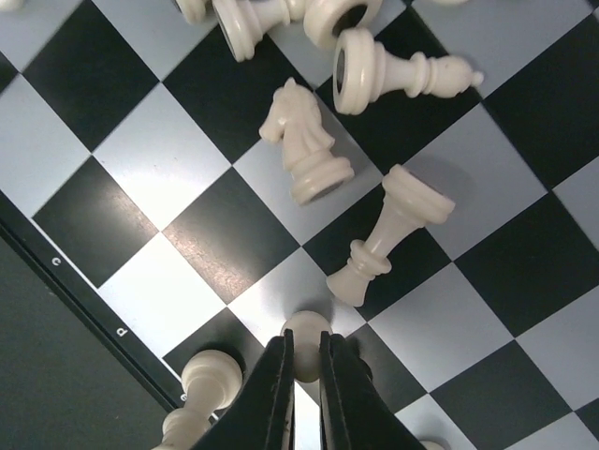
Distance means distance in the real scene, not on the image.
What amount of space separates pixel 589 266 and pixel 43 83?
16.9 cm

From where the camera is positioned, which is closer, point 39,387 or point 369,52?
point 369,52

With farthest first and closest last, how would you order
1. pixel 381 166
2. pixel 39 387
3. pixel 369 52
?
1. pixel 39 387
2. pixel 381 166
3. pixel 369 52

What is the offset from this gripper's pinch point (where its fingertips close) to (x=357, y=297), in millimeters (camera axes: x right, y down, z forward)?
(15, -13, 7)

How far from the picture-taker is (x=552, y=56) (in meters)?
0.093

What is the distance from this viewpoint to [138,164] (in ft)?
0.364

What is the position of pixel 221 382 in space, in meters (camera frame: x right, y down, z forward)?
(-0.023, 0.049, 0.113)

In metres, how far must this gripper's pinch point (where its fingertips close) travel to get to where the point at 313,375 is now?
0.006

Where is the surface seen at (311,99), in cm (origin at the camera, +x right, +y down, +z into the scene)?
(0.4, -3.3, 9.6)

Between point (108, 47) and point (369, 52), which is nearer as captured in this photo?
point (369, 52)

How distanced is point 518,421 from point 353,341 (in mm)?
59

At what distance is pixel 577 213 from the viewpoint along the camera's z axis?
10.1 centimetres

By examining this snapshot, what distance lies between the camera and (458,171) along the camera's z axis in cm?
10.2

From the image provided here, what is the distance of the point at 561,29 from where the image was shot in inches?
3.62

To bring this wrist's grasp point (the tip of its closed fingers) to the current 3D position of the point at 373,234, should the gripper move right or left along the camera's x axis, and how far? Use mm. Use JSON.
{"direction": "right", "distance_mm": 18}

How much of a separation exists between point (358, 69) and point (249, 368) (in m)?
0.096

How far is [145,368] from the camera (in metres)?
0.127

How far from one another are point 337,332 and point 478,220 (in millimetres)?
54

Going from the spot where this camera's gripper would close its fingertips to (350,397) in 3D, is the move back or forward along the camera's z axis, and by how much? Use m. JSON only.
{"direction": "back", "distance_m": 0.035}

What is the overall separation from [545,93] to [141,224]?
12.1 cm

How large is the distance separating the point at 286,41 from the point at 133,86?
47 millimetres

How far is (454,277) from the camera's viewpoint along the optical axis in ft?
0.354

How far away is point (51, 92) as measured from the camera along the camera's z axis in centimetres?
11.0

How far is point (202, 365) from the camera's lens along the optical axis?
11.5cm

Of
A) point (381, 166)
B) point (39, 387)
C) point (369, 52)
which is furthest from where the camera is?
point (39, 387)

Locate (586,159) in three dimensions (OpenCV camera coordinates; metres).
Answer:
(0.078, -0.018, 0.098)
